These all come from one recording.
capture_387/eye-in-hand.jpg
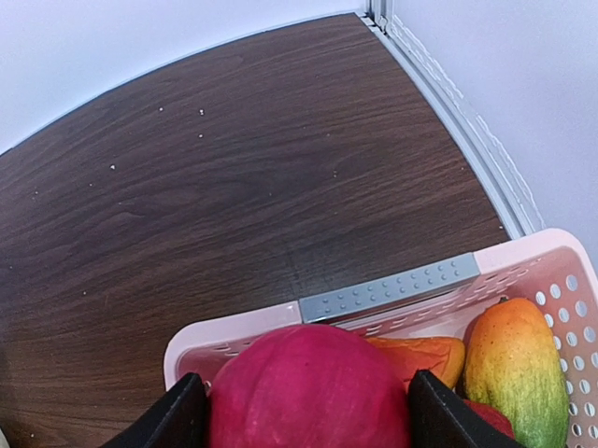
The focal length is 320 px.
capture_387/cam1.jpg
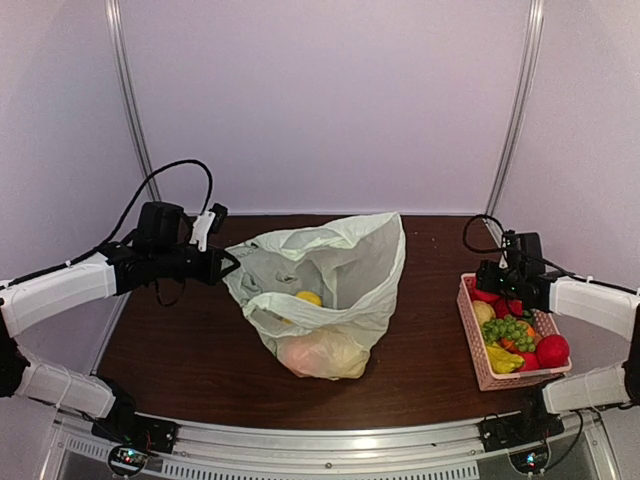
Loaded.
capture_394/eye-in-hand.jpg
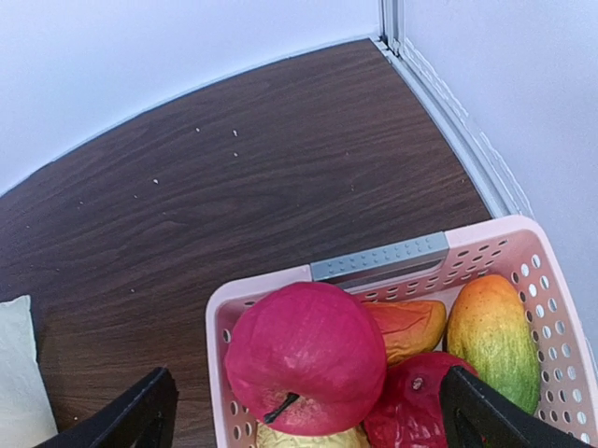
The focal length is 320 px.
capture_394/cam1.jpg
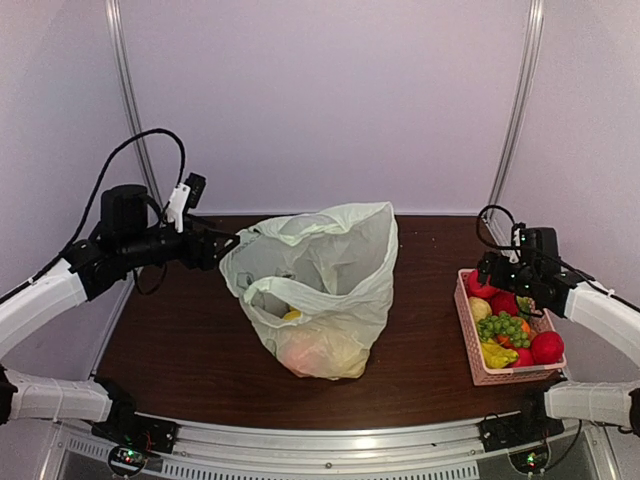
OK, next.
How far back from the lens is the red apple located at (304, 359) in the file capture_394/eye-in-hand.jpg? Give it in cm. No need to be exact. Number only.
12
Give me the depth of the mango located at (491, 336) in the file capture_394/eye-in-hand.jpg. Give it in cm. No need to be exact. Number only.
15
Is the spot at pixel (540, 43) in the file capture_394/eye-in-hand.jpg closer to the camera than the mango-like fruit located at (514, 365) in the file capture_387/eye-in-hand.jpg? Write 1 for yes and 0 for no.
0
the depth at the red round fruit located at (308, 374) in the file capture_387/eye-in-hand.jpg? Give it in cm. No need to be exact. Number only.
8
